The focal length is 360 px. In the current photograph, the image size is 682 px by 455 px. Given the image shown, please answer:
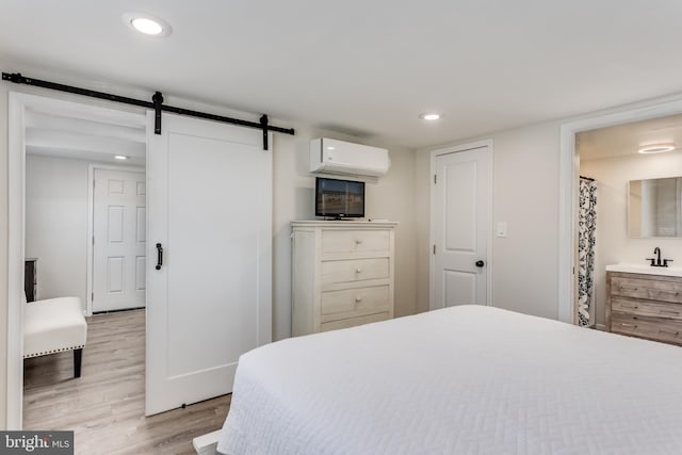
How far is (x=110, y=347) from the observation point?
3805 mm

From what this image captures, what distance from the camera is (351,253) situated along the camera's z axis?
2.94 metres

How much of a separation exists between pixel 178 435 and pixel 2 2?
2.34 m

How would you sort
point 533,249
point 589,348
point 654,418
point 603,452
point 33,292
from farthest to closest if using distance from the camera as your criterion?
point 33,292
point 533,249
point 589,348
point 654,418
point 603,452

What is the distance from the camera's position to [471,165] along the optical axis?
11.5 ft

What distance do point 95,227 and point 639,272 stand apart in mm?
6709

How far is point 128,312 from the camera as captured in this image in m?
5.27

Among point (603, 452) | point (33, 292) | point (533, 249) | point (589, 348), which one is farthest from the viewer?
point (33, 292)

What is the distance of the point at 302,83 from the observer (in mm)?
2240

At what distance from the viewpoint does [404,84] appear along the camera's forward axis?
7.31 ft

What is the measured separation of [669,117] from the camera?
2.56 meters

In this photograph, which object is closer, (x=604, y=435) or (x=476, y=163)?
(x=604, y=435)

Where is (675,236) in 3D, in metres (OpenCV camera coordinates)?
(3.50, 0.09, 3.74)

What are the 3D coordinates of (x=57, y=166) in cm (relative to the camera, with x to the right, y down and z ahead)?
(-385, -82, 484)

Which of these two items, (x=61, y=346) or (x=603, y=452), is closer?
(x=603, y=452)

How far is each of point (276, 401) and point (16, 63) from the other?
231 cm

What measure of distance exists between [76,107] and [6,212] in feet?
2.37

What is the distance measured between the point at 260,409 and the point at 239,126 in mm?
2181

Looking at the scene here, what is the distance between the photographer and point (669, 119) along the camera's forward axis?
8.78ft

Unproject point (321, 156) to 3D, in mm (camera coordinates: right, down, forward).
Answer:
(-167, -604, 3018)

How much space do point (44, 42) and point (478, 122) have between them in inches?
114

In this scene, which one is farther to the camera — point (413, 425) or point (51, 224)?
point (51, 224)

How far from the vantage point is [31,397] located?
2674mm
